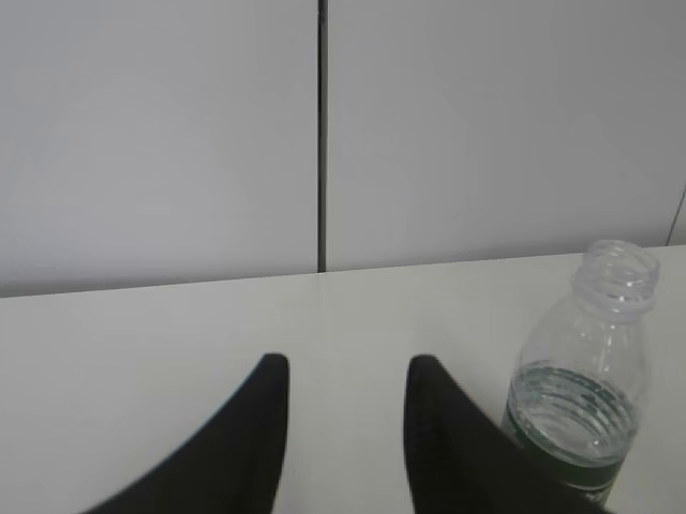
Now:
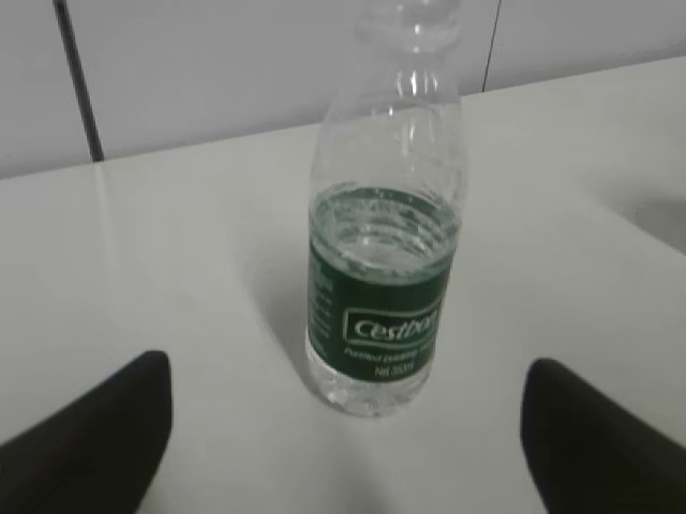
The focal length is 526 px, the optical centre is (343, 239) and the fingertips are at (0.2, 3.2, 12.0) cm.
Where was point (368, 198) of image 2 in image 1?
[556, 376]
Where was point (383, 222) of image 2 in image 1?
[565, 398]
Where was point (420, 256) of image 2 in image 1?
[596, 436]
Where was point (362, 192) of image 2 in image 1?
[552, 370]
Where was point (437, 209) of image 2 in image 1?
[618, 401]
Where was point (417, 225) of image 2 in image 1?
[596, 409]
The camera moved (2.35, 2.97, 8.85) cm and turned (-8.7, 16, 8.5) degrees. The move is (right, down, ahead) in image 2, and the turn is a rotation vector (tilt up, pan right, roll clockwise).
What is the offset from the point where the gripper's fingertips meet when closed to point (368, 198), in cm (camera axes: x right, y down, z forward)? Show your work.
In image 1: (556, 376)
Lens distortion: small
Corrected for the turn = (556, 376) rotated by (8.7, -16, -8.5) degrees = (406, 267)
Parallax in y = 267 − 198 = 69 px
Pixels from centre = 267 − 239 = 28 px
Depth = (focal length × move down − pixels from centre × move ahead) ÷ parallax = (526 × 2.97 − 28 × 8.85) ÷ 69 = (1562.22 − 247.8) ÷ 69 = 1314.42 ÷ 69 = 19.0 cm
Right of the camera = (x − centre x) × depth ÷ focal length = (368 − 343) × 19.0 ÷ 526 = 0.9 cm
Down from the camera = (y − centre y) × depth ÷ focal length = (198 − 239) × 19.0 ÷ 526 = -1.5 cm
From the fingertips = (right, down, depth) − fingertips = (0.9, -1.5, 19.0) − (0.2, 3.2, 12.0) = (0.7, -4.7, 7.0) cm
Between the fingers? no
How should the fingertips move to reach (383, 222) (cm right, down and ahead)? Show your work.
In image 1: (565, 398)
Lens distortion: small
Corrected for the turn = (565, 398) rotated by (8.7, -16, -8.5) degrees = (416, 285)
Parallax in y = 285 − 222 = 63 px
Pixels from centre = 285 − 239 = 46 px
Depth = (focal length × move down − pixels from centre × move ahead) ÷ parallax = (526 × 2.97 − 46 × 8.85) ÷ 63 = (1562.22 − 407.1) ÷ 63 = 1155.12 ÷ 63 = 18.3 cm
Right of the camera = (x − centre x) × depth ÷ focal length = (383 − 343) × 18.3 ÷ 526 = 1.4 cm
Down from the camera = (y − centre y) × depth ÷ focal length = (222 − 239) × 18.3 ÷ 526 = -0.6 cm
From the fingertips = (right, down, depth) − fingertips = (1.4, -0.6, 18.3) − (0.2, 3.2, 12.0) = (1.2, -3.8, 6.3) cm
Between the fingers? no
